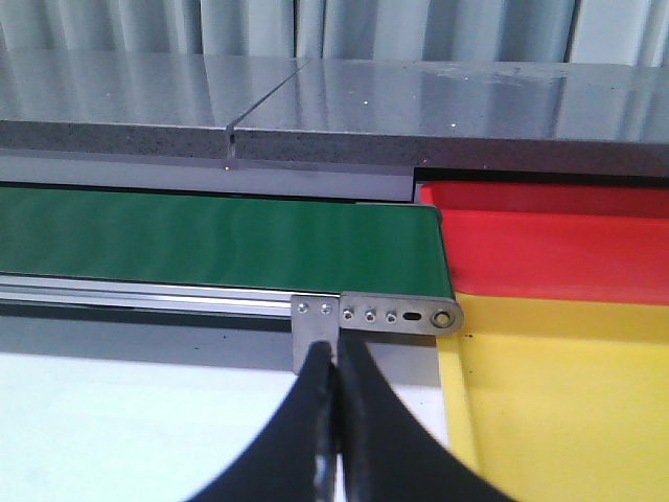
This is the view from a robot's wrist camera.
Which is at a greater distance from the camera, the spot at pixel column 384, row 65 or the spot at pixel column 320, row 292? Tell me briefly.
The spot at pixel column 384, row 65 is the farther one.
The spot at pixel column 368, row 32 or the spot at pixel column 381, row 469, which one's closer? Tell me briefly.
the spot at pixel column 381, row 469
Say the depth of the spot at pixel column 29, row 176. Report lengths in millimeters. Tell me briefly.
I'd estimate 691 mm.
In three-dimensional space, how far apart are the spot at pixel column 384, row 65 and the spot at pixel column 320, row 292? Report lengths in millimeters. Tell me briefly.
Best guess: 838 mm.
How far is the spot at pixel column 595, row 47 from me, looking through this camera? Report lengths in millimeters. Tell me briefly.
The depth is 1111 mm.
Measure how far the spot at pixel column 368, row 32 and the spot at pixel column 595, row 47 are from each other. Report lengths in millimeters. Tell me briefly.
It comes to 491 mm.
